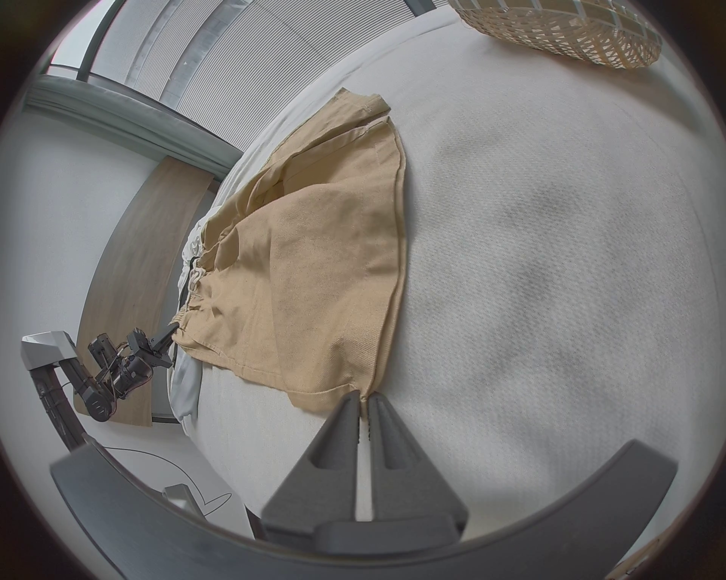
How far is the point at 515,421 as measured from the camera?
0.053 metres

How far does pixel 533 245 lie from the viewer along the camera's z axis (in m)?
0.064

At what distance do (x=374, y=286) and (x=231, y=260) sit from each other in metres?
0.240

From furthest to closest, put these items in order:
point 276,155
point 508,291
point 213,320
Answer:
point 276,155, point 213,320, point 508,291

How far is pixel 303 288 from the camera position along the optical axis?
11.6 centimetres

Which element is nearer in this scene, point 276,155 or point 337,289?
point 337,289

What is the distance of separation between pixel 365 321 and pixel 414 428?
0.180 ft

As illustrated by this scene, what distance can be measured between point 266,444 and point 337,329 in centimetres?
14.5

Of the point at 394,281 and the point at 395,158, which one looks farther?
the point at 395,158

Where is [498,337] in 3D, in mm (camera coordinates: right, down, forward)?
(53, 18, 66)

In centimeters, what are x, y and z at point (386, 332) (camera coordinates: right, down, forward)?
(1.1, 1.9, 8.8)

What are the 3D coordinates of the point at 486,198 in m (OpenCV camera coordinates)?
(0.061, -0.045, 0.080)

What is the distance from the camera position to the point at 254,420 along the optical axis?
15.7 cm

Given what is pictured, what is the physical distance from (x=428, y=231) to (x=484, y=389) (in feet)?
0.257

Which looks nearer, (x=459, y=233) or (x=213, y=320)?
(x=459, y=233)

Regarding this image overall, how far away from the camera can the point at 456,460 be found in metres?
0.061

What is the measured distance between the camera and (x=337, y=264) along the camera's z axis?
110 millimetres

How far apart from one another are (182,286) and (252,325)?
558 millimetres

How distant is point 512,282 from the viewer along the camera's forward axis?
0.067 m

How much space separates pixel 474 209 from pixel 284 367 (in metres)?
0.141

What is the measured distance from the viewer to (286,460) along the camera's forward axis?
0.387ft

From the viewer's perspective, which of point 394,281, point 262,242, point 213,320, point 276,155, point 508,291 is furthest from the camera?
point 276,155

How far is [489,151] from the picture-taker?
0.272 ft
